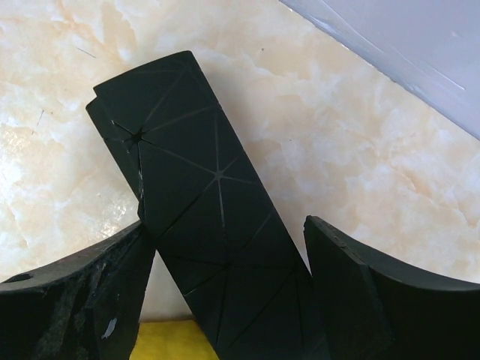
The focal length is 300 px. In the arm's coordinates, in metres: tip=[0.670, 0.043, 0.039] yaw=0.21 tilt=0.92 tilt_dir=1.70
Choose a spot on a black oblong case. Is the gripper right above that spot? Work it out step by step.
Black oblong case: at (210, 202)
Going straight down, the gripper lands at: (232, 222)
Error right in the picture ≈ -0.012 m
Error up in the picture ≈ 0.011 m
Picture right, in the arm's axes = (cos(yaw), sin(yaw)) = (cos(0.21), sin(0.21)) = (0.978, 0.208)
Picture up, in the arm's axes = (-sin(yaw), cos(yaw)) = (-0.208, 0.978)
Move = error right · picture right + error up · picture up = -0.012 · (0.978, 0.208) + 0.011 · (-0.208, 0.978) = (-0.014, 0.008) m
New position = tip + move = (0.670, 0.043) + (-0.014, 0.008) = (0.656, 0.051) m
Distance to move = √((-0.014)² + 0.008²) = 0.016 m
Lined up (within 0.02 m)? 0.016 < 0.02, so yes
